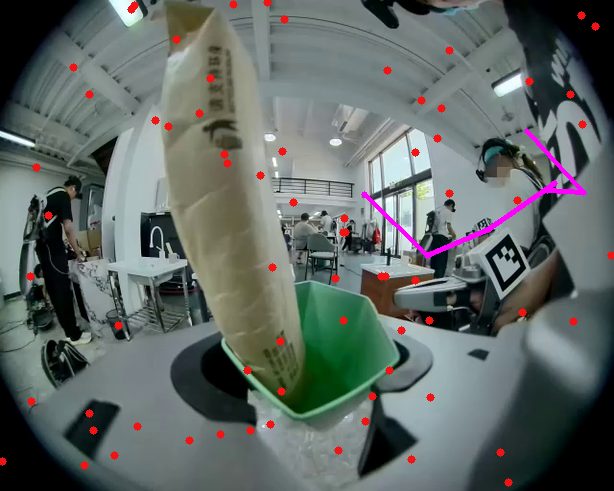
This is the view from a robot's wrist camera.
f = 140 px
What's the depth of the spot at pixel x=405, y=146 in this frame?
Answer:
3.92 metres
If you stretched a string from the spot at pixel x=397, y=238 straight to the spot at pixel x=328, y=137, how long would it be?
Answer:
5.59 metres
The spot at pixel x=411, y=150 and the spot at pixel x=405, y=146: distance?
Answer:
0.39 metres
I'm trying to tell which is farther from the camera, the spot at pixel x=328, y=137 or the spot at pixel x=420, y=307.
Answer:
The spot at pixel x=328, y=137
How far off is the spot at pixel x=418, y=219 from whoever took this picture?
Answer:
3.90 metres
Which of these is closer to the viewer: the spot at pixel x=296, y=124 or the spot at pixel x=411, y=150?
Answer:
The spot at pixel x=411, y=150
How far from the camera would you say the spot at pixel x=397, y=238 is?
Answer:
4.89 metres
